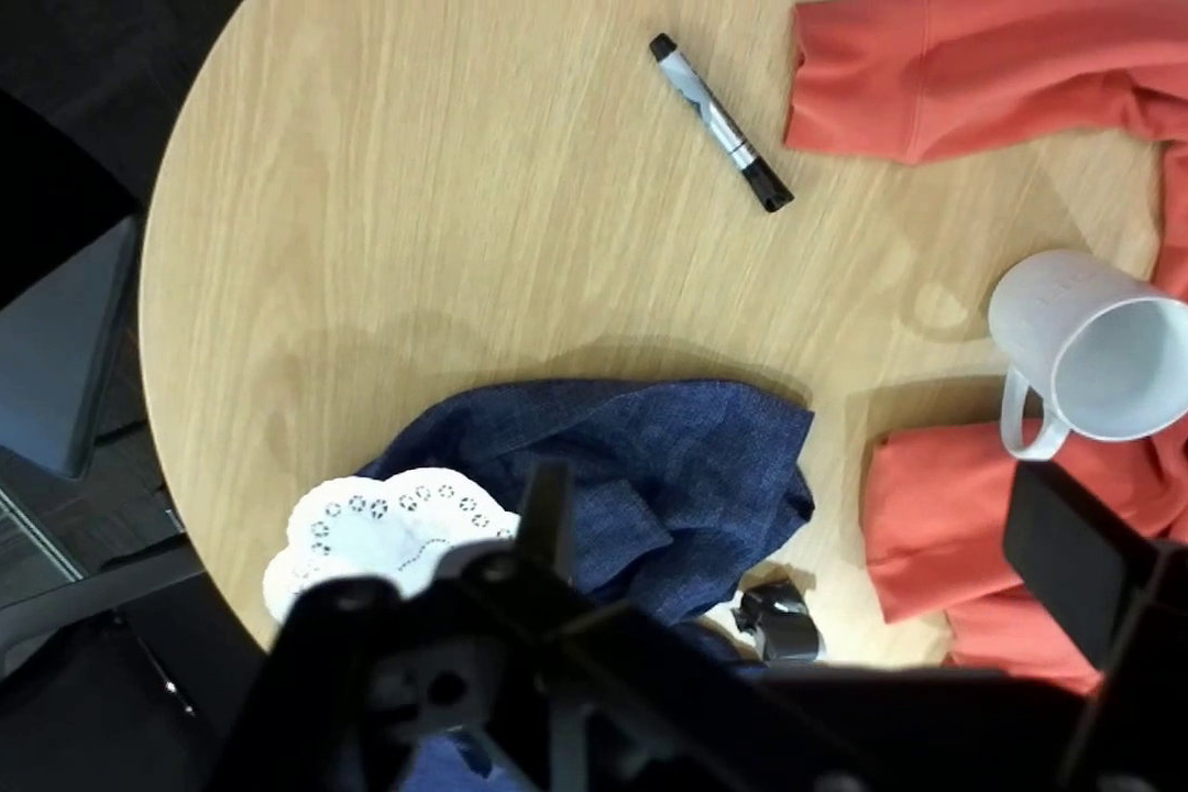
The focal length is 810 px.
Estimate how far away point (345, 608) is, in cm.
10.3
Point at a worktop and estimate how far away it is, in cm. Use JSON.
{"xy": [420, 221], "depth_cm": 56.1}
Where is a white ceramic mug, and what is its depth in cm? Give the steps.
Pixel: (1102, 351)
Endpoints: (1093, 255), (1115, 441)
Size in pixels = √((1115 − 1093)² + (441 − 255)²) = 187 px
Real size ≈ 11.7 cm
Depth = focal length × real size ÷ size in pixels = 810 × 11.7 ÷ 187 = 50.7 cm
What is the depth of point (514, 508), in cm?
59.8
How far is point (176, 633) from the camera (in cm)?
110.1
